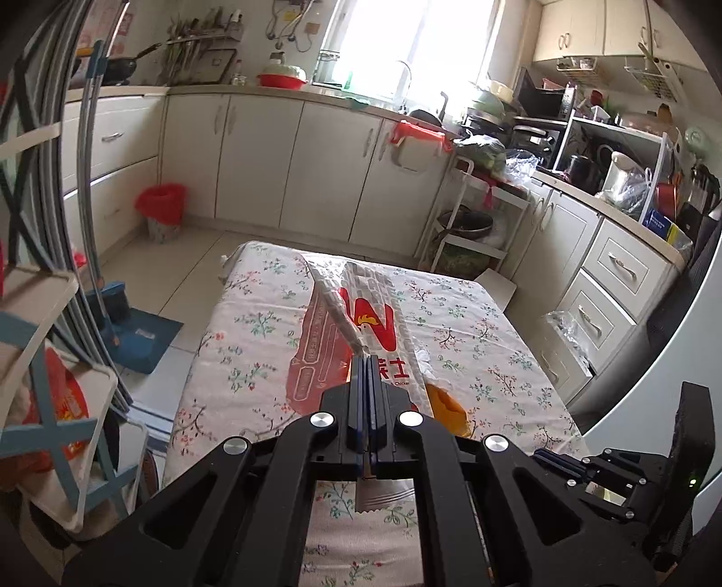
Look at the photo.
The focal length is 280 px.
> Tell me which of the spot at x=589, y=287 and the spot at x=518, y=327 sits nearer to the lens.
That would be the spot at x=589, y=287.
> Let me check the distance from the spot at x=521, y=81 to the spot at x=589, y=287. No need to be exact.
Approximately 50 in.
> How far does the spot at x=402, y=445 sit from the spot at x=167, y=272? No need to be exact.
Roughly 48 in.
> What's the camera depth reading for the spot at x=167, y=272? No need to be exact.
I'd estimate 38 in.
